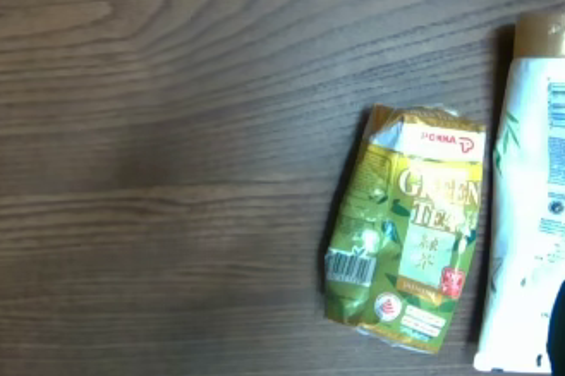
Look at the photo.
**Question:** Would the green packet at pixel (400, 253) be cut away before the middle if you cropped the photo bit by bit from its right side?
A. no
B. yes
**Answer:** B

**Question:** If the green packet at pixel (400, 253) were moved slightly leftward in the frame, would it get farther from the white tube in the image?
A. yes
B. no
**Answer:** A

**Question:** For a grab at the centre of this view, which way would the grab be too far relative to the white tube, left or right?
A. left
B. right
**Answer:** A

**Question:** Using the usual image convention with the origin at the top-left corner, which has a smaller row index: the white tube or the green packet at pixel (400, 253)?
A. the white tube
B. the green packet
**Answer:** A

